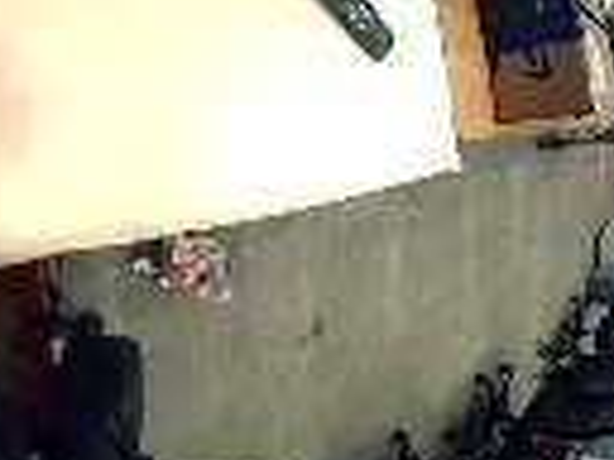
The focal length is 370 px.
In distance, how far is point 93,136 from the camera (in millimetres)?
207

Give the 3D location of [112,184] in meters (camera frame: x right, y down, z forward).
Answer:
(-0.126, -0.024, 0.224)

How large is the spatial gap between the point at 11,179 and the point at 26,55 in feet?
0.26

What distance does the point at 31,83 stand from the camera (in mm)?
173

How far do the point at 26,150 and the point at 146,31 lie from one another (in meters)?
0.11

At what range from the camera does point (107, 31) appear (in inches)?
7.51

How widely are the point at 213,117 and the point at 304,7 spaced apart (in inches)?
5.12

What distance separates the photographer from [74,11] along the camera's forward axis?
0.17 m

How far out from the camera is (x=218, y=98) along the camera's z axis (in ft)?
0.83

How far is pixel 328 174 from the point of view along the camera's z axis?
1.108ft

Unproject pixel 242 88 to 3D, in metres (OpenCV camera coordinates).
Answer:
(-0.048, -0.105, 0.263)

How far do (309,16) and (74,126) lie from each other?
0.21m

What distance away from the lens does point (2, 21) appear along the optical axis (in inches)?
5.89

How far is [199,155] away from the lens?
258mm

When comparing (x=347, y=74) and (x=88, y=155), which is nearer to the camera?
(x=88, y=155)

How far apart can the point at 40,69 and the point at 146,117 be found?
0.08 meters

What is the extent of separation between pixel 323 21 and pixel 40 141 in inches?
9.89

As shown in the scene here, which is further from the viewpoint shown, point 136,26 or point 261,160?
point 261,160

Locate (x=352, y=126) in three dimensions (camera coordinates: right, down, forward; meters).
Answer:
(0.044, -0.094, 0.342)

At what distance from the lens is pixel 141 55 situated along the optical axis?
0.21m
